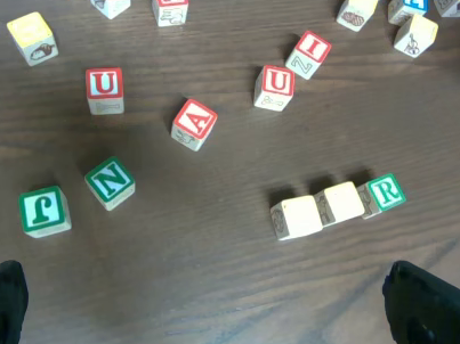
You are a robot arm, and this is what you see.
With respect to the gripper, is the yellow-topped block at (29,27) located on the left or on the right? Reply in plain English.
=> To center on the yellow-topped block at (29,27), the arm must translate left.
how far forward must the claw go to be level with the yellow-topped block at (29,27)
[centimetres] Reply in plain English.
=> Projected onto the approach axis, the distance from the fingertips to the yellow-topped block at (29,27) comes to 26.8 cm.
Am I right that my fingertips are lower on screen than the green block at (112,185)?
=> Yes.
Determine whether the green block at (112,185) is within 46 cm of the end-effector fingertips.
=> Yes.
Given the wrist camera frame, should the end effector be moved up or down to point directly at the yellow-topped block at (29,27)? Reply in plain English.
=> To be aimed dead at the yellow-topped block at (29,27), I should move in my camera view up.
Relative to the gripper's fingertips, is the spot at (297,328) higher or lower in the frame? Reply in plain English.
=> In the frame, the spot at (297,328) appears lower than the gripper's fingertips.
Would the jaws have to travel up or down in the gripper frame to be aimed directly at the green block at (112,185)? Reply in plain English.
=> In the gripper frame, pointing straight at the green block at (112,185) requires the gripper to move down.
